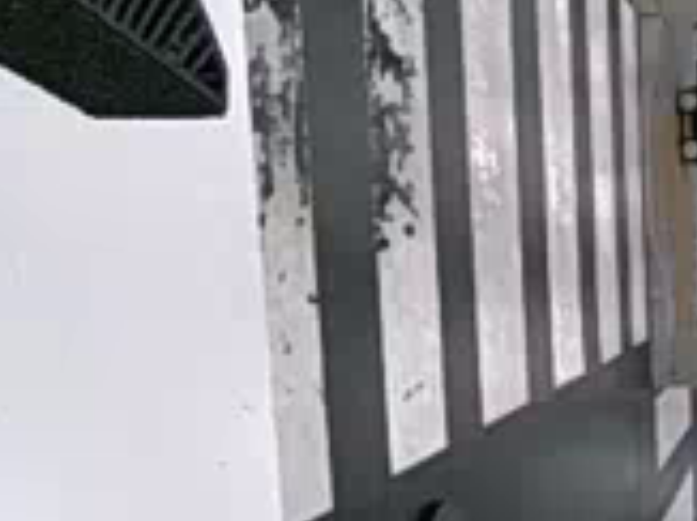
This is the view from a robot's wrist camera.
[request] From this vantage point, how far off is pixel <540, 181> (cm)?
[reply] That's 399.4 cm.
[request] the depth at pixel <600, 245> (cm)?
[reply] Around 496.6 cm.
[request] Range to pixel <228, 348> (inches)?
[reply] Somewhere near 25.4 in.
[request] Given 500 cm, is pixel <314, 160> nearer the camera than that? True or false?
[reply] true
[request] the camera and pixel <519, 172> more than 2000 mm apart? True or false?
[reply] true
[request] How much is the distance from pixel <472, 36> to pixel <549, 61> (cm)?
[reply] I'd say 97.5 cm.
